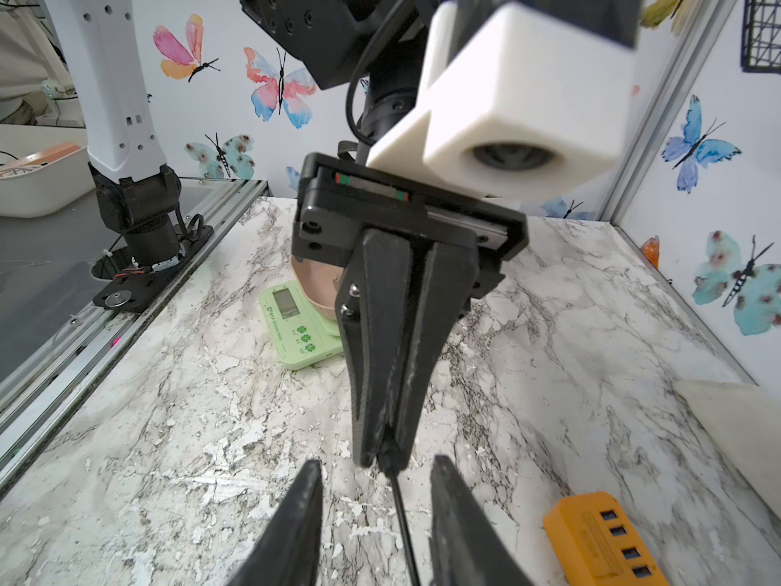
Question: If the hand keeps moving straight where it points, how far until the fingertips are level with the orange power strip at (605, 556)?
(1) 62 mm
(2) 102 mm
(3) 38 mm
Answer: 1

Question: camera to the scale at (305, 334) distance pls
(1) 217 mm
(2) 648 mm
(3) 375 mm
Answer: 3

Question: Determine the vertical component, in the gripper camera image, of the orange power strip at (605, 556)'s offset from the gripper's pointing line.
(1) up 161 mm
(2) down 161 mm
Answer: 2

Question: sideways move needed to align with the scale at (305, 334)?
(1) right 74 mm
(2) left 74 mm
Answer: 2

Question: Measure the sideways offset of the orange power strip at (605, 556) from the jaws.
(1) left 159 mm
(2) right 159 mm
Answer: 2

